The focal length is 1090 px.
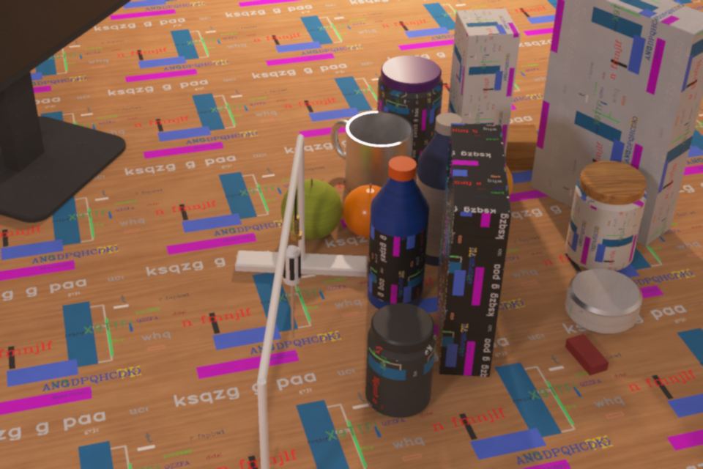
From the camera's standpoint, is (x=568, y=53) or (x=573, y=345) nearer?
(x=573, y=345)

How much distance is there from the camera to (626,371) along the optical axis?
1.201m

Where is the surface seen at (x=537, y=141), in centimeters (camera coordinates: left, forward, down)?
(-24.7, 144.3, -12.3)

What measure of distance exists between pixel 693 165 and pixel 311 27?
690 mm

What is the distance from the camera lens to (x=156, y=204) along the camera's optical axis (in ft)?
4.709

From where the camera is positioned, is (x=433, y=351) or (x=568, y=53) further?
(x=568, y=53)

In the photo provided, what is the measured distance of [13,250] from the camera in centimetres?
135.0

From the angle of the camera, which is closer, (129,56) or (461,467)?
(461,467)

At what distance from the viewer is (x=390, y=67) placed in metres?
1.472

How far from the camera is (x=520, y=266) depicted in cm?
134.6

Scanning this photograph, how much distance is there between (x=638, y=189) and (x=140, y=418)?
62.5 cm

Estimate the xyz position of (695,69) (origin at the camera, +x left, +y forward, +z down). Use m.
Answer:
(-0.395, 1.249, -0.189)

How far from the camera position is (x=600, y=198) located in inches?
50.30

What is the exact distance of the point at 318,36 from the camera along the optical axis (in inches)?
72.29

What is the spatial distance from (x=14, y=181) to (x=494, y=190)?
2.294 ft

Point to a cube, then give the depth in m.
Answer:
(521,147), 1.495 m

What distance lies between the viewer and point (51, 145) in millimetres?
1528

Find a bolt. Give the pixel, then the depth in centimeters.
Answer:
[296, 231], 121.6 centimeters

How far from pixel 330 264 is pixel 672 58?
0.465 meters
